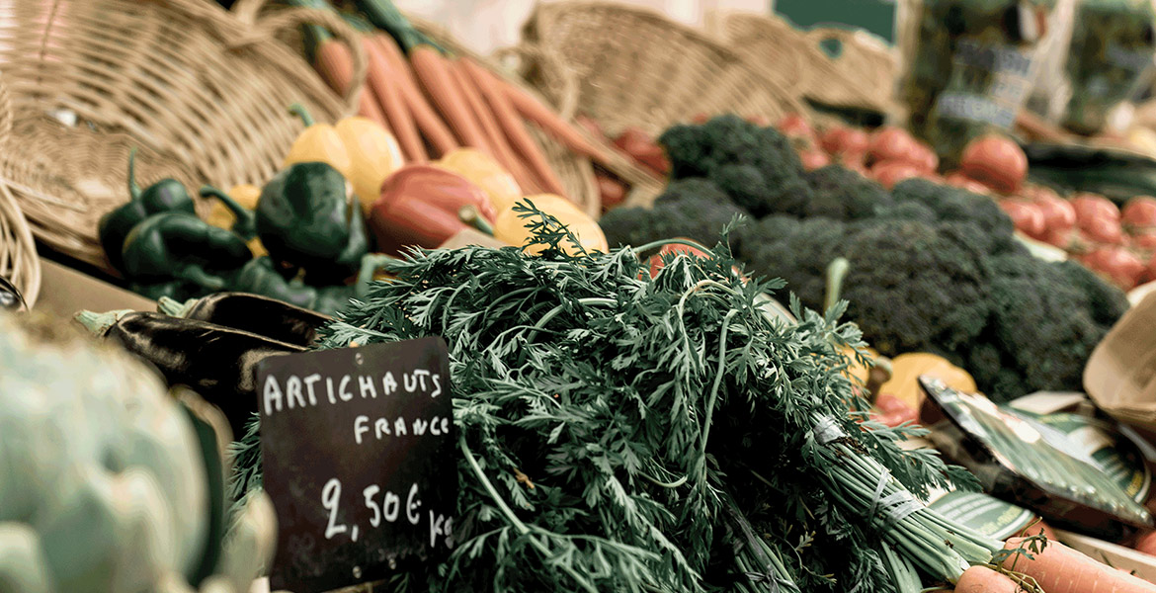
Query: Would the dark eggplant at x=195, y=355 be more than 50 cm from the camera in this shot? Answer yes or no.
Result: yes
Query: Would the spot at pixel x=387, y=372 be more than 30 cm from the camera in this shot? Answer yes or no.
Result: yes
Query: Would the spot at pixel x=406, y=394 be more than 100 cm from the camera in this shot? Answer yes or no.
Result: no
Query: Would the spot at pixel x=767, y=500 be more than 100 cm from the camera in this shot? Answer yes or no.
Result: no
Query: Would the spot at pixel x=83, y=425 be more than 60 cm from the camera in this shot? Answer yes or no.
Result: no
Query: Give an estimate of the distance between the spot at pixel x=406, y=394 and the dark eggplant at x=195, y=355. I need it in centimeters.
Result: about 19.0 cm
